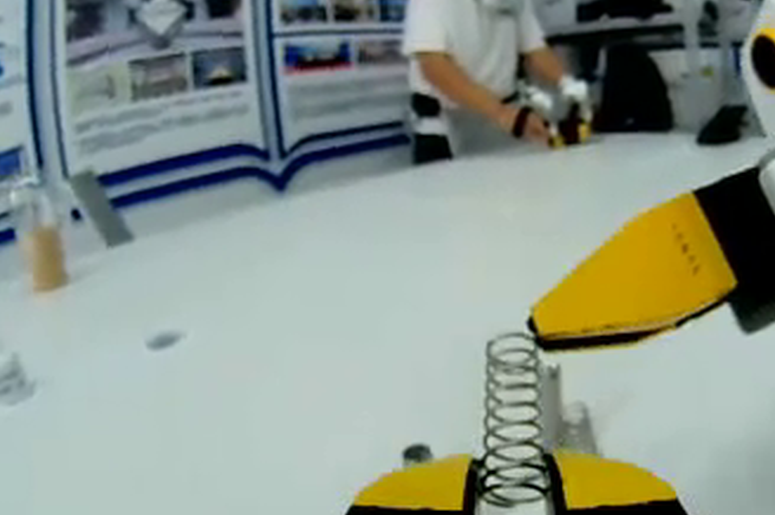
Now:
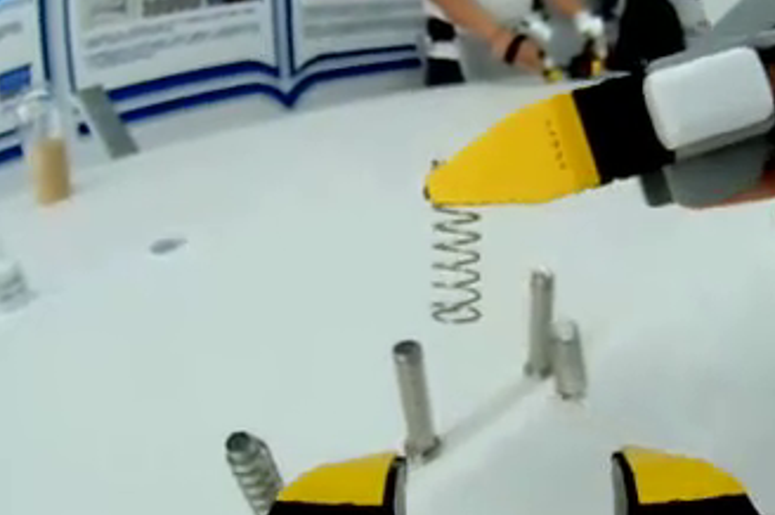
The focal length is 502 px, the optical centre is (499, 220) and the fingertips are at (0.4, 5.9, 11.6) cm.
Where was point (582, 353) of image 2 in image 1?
[593, 434]
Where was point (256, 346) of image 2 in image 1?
[261, 446]
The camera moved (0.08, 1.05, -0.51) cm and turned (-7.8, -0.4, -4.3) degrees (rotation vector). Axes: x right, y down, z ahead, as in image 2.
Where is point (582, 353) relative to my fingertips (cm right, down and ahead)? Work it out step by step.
In image 1: (593, 434)
Lens distortion: too large to triangulate
Estimated depth ≈ 25.7 cm
Right of the camera ≈ 4.4 cm
Down from the camera ≈ 7.0 cm
Offset = (right, down, depth) - fingertips = (4.4, 7.0, 25.7) - (0.4, 5.9, 11.6) = (4.0, 1.1, 14.1) cm
Between the fingers? no
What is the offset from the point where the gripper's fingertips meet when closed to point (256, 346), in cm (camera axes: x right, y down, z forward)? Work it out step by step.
In image 1: (261, 446)
Lens distortion: too large to triangulate
Estimated depth ≈ 27.4 cm
Right of the camera ≈ -14.8 cm
Down from the camera ≈ 7.7 cm
Offset = (right, down, depth) - fingertips = (-14.8, 7.7, 27.4) - (0.4, 5.9, 11.6) = (-15.2, 1.8, 15.8) cm
Between the fingers? no
